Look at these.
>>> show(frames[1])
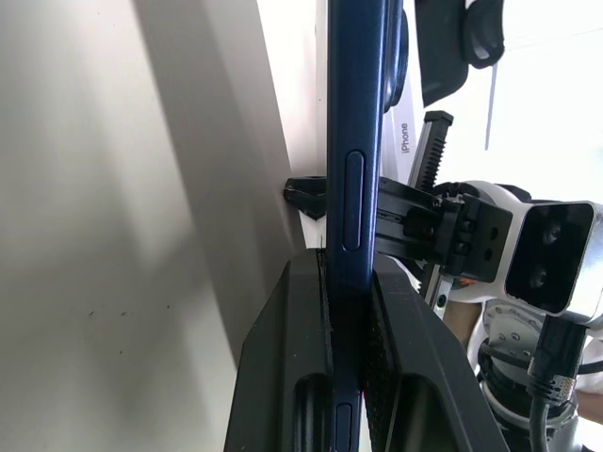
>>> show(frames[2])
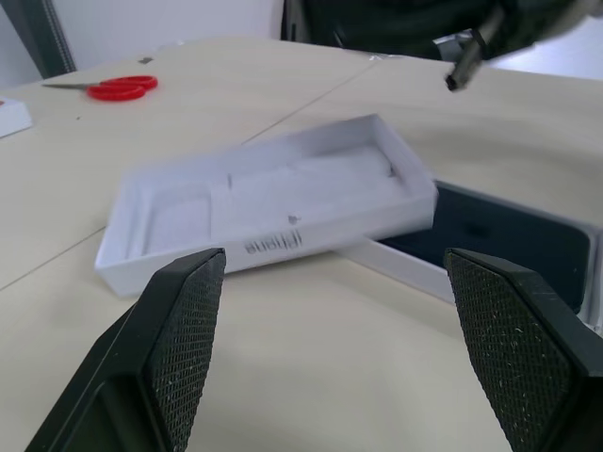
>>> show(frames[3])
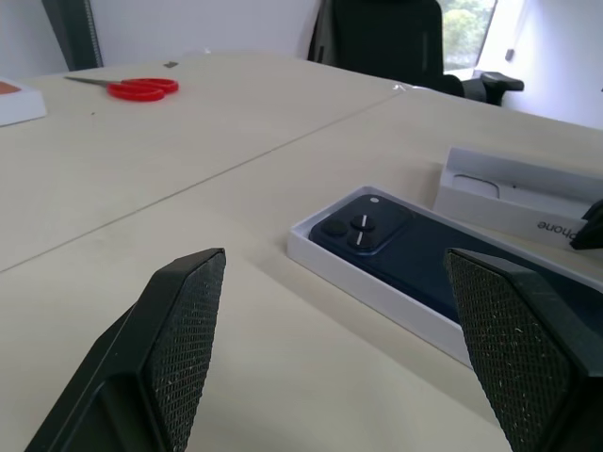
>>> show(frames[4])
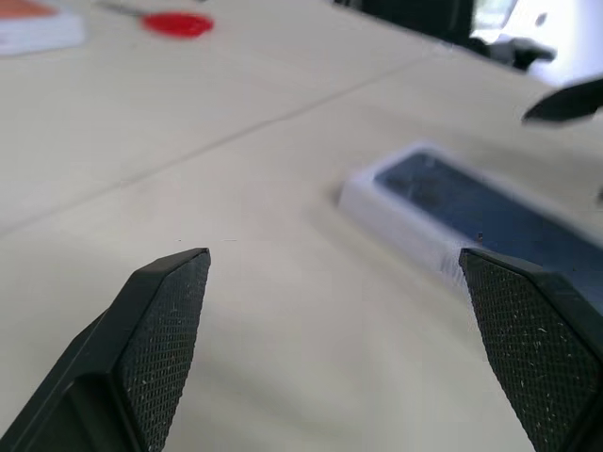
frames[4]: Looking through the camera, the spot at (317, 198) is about 26.6 centimetres away.
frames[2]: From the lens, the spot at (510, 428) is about 7.1 centimetres away.
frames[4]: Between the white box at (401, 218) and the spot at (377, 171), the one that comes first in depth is the white box at (401, 218).
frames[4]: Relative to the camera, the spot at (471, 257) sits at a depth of 9.8 centimetres.
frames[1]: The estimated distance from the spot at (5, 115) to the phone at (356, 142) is 6.4 centimetres.
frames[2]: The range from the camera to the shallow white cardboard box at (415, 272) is 20.8 centimetres.
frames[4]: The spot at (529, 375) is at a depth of 7.2 centimetres.
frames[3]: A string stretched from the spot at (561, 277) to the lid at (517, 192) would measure 16.1 centimetres.
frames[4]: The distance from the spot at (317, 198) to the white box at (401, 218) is 6.6 centimetres.
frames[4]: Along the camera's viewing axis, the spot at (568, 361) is 6.2 centimetres out.
